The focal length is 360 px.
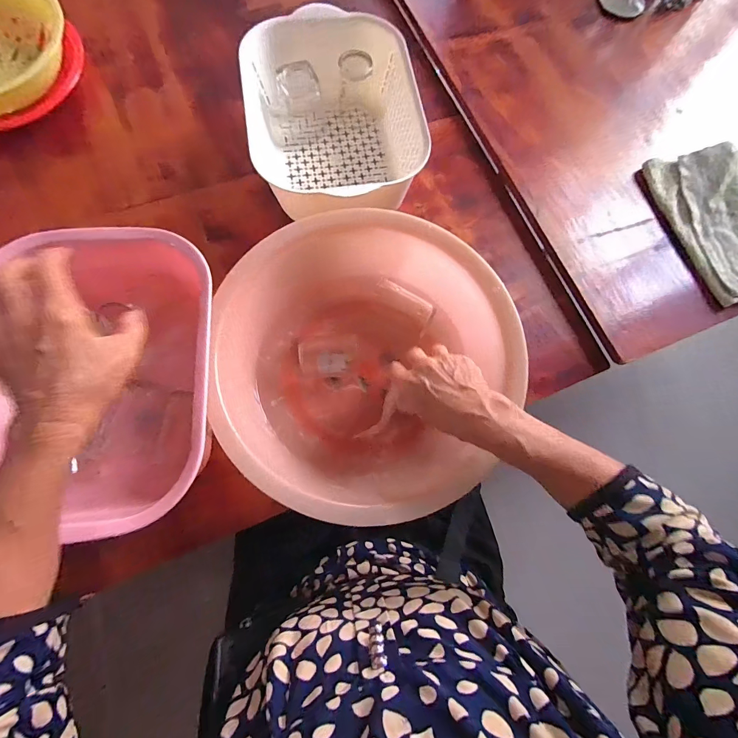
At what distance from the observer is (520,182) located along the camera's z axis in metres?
0.534

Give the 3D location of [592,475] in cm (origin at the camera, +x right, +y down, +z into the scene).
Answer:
(17.3, 8.2, 27.8)

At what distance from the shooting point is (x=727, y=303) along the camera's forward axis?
0.485 meters

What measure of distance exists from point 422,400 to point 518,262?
1.037 ft

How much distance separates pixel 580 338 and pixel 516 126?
355mm

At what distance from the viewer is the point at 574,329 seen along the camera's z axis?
0.498 metres

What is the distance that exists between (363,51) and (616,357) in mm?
540

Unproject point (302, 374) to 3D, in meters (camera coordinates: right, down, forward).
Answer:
(-0.084, 0.007, 0.452)

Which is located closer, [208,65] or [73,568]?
[73,568]

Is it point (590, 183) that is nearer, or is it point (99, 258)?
point (99, 258)

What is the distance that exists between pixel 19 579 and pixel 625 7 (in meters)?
1.110

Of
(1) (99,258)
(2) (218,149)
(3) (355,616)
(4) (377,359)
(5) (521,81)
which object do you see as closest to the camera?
(3) (355,616)

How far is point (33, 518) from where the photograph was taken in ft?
0.757

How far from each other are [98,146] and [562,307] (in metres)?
0.732

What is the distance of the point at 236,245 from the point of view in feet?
1.675

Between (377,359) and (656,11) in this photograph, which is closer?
(377,359)

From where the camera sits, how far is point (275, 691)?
248 millimetres

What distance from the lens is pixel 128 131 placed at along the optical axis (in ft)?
1.816

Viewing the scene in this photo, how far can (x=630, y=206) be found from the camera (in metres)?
0.533

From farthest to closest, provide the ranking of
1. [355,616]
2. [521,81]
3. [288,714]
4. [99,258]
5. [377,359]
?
[521,81], [377,359], [99,258], [355,616], [288,714]

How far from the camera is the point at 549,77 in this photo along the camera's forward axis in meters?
0.607

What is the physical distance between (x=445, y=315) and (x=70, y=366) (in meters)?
0.382

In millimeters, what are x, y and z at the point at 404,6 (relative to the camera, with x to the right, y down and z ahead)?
(61, -622, 615)
